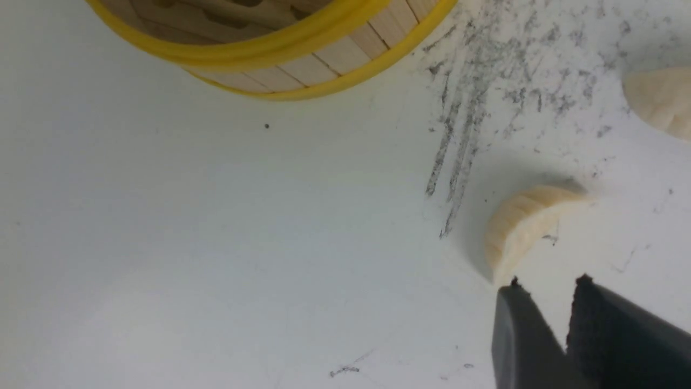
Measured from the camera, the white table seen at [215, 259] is 11.2 inches away.
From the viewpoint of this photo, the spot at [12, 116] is 13.8 inches away.
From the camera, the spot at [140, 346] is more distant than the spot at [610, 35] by 2.9 inches.
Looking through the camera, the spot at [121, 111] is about 12.4 inches away.
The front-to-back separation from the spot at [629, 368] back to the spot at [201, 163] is 8.2 inches.
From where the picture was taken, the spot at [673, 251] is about 8.2 inches away.
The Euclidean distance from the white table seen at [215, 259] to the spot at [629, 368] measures 9.4 inches.
